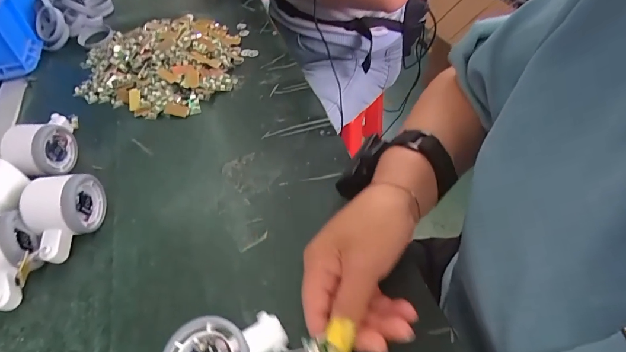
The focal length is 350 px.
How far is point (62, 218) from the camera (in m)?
0.32
